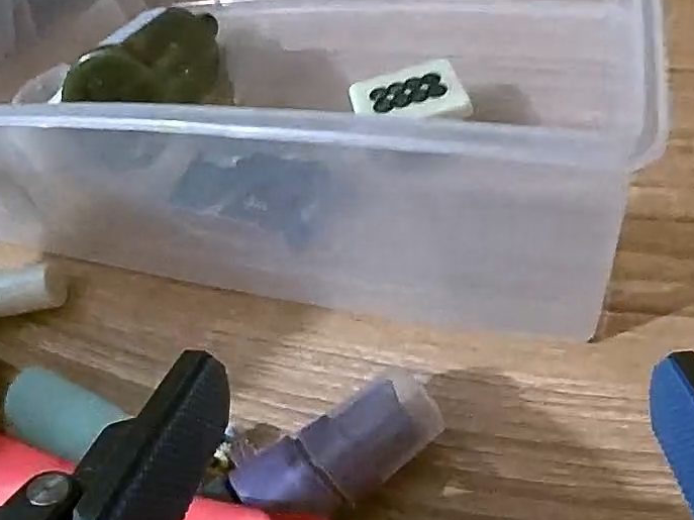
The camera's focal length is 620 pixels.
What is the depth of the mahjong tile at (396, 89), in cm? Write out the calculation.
Real size ≈ 3.7 cm
Opposite edges: (347, 91), (463, 87)
Size in pixels = sqrt((463 - 347)^2 + (91 - 87)^2) = 116 px
Distance = focal length * real size / size in pixels = 620 * 3.7 / 116 = 19.8 cm
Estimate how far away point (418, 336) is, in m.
0.159
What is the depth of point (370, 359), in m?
0.157
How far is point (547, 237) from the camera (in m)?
0.117
